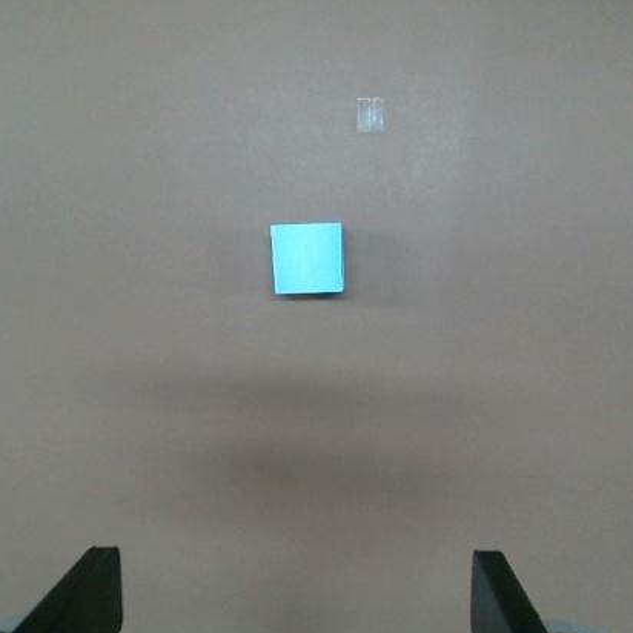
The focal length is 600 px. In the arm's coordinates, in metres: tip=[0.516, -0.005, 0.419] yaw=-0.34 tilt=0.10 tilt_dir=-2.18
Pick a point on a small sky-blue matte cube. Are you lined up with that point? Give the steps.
Small sky-blue matte cube: at (309, 260)
Going straight down, the gripper lands at: (337, 320)
Gap right in the picture ≈ -0.023 m
Gap up in the picture ≈ 0.062 m
Picture right, in the arm's axes = (cos(yaw), sin(yaw)) = (cos(-0.34), sin(-0.34)) = (0.943, -0.333)
Picture up, in the arm's axes = (-sin(yaw), cos(yaw)) = (0.333, 0.943)
Move = gap right × picture right + gap up × picture up = -0.023 × (0.943, -0.333) + 0.062 × (0.333, 0.943) = (-0.001, 0.066) m
New position = tip + move = (0.516, -0.005) + (-0.001, 0.066) = (0.515, 0.061) m
Length of the move = √((-0.001)² + 0.066²) = 0.066 m
Lined up (within 0.02 m)? 0.066 ≥ 0.02, so no
